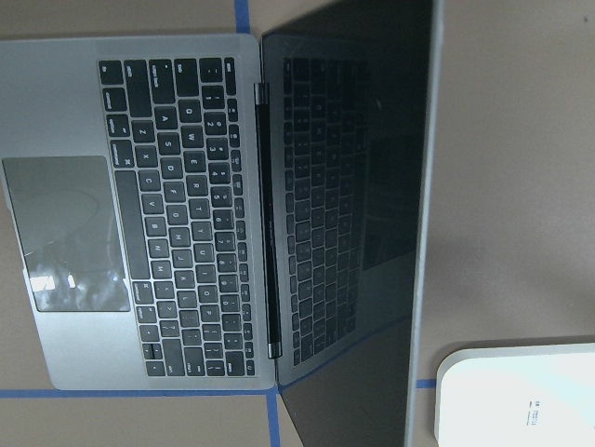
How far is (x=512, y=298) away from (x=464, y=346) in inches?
2.44

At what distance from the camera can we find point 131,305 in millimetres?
371

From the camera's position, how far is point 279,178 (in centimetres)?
32.9

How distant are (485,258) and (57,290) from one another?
1.219ft

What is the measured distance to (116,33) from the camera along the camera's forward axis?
0.310 m

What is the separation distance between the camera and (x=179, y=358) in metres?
0.388

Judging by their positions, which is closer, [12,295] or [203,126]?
[203,126]

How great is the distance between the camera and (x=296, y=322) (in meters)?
0.367

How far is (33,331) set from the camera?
0.390 m

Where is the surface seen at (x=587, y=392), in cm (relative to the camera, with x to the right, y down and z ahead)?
(26.9, 15.5, 39.8)

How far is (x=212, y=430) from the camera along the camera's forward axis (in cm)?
42.3

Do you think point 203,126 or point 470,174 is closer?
point 203,126

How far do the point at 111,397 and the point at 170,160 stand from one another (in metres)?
0.243

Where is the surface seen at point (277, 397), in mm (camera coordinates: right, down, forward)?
(-19, 161, 404)

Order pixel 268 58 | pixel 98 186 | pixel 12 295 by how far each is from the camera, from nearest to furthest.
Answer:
pixel 268 58
pixel 98 186
pixel 12 295

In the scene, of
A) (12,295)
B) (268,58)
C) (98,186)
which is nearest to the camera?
(268,58)

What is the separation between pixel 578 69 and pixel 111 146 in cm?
35.8

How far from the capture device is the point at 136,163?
0.331 metres

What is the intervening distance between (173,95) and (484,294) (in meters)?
0.308

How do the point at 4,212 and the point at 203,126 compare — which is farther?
the point at 4,212

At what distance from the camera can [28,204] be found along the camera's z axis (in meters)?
0.350

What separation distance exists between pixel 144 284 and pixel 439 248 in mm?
251

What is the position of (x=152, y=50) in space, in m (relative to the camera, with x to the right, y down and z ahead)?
(-0.105, -0.125, 0.310)
